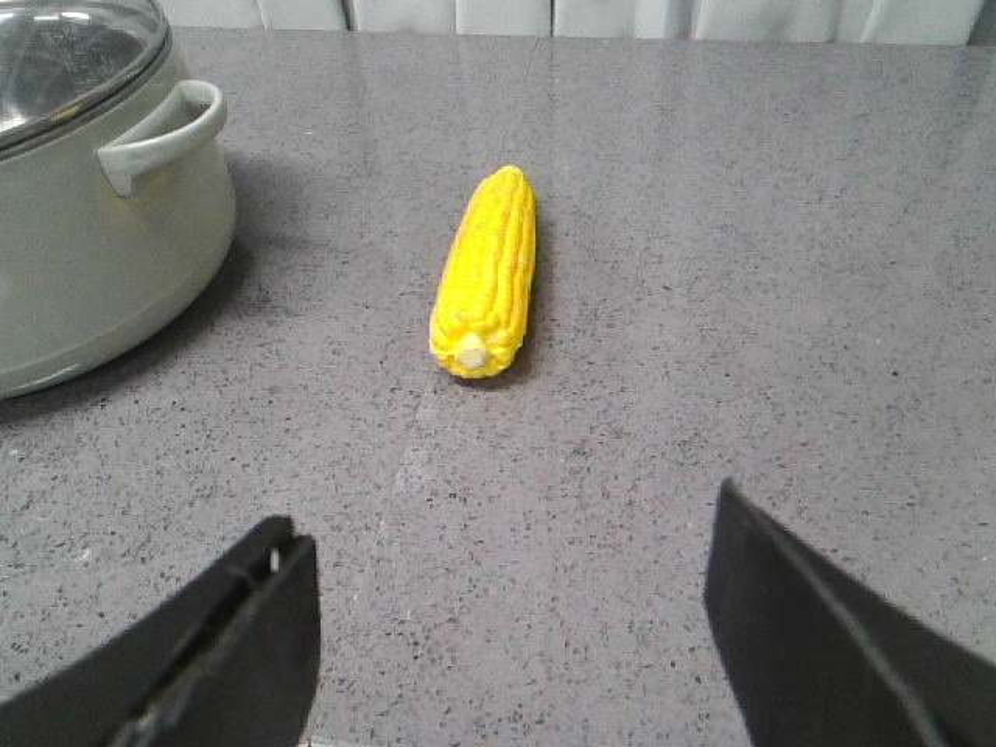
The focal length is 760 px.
In which direction, left or right, would the pot located at (x=115, y=182) travel across the frame if it were taken away from the middle?

Left.

Turned upside down by a half turn, would the image show the pot located at (x=115, y=182) in its right half?

Yes.

